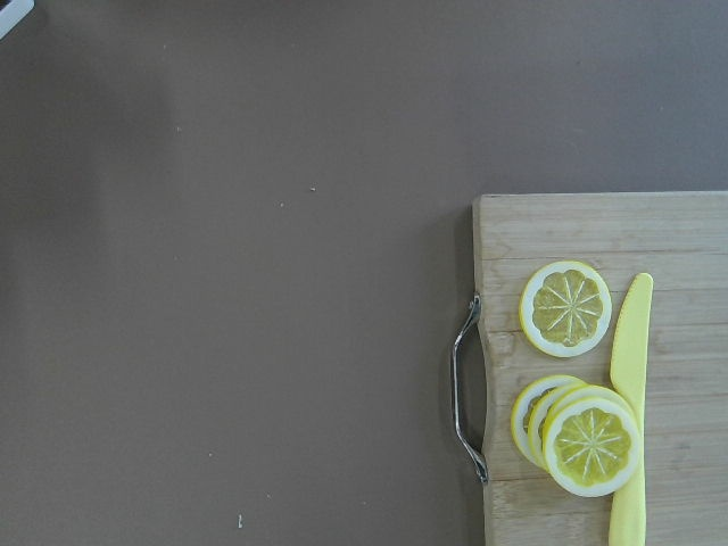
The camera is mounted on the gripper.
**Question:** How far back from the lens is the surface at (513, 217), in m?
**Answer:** 0.335

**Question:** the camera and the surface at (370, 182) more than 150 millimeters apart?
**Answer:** Yes.

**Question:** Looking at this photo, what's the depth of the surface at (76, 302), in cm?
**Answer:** 32.7

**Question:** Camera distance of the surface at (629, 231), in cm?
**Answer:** 34.2

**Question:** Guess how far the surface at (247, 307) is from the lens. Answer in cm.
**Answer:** 33.6

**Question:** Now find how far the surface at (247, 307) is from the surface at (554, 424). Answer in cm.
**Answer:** 20.0

